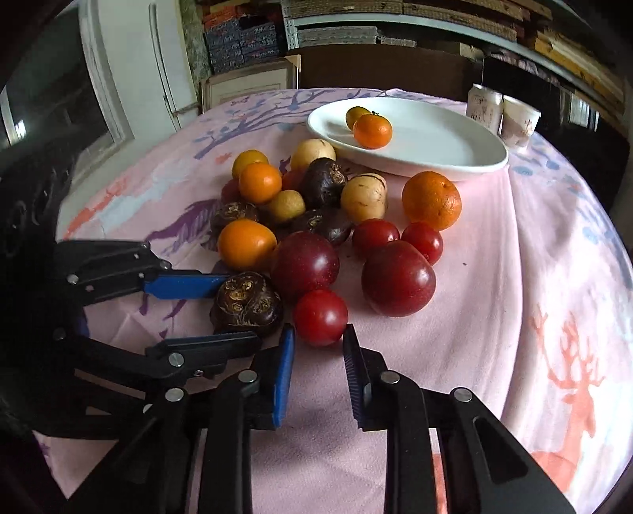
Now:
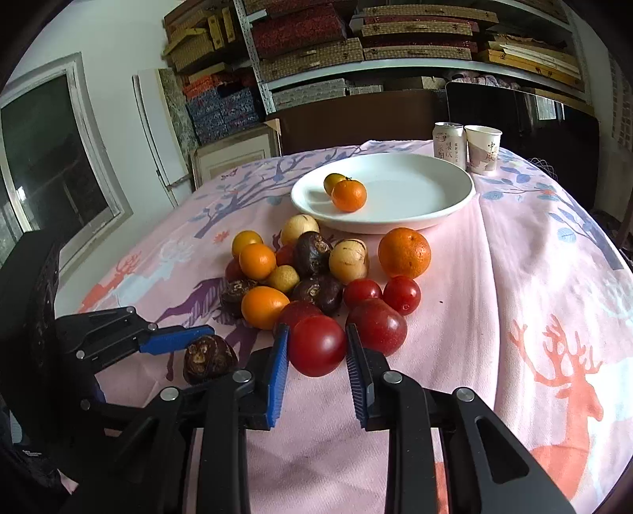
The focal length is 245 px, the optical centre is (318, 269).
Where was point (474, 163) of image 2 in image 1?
[506, 135]
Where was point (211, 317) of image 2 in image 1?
[198, 243]
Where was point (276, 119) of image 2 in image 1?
[297, 55]
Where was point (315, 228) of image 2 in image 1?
[332, 156]
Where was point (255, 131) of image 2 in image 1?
[274, 64]
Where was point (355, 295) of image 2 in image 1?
[368, 236]
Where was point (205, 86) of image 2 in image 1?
[226, 16]
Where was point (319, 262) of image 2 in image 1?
[331, 193]
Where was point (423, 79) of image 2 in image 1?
[461, 46]
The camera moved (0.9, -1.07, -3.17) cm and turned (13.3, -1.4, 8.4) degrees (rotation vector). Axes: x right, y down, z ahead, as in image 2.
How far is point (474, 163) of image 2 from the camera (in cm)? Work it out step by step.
Match in image 1: (506, 135)
Lens distortion: too large to triangulate
Depth by eye ≈ 34.1 cm
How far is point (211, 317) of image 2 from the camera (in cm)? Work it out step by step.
Match in image 1: (198, 243)
Lens distortion: too large to triangulate
Depth by eye ≈ 22.4 cm
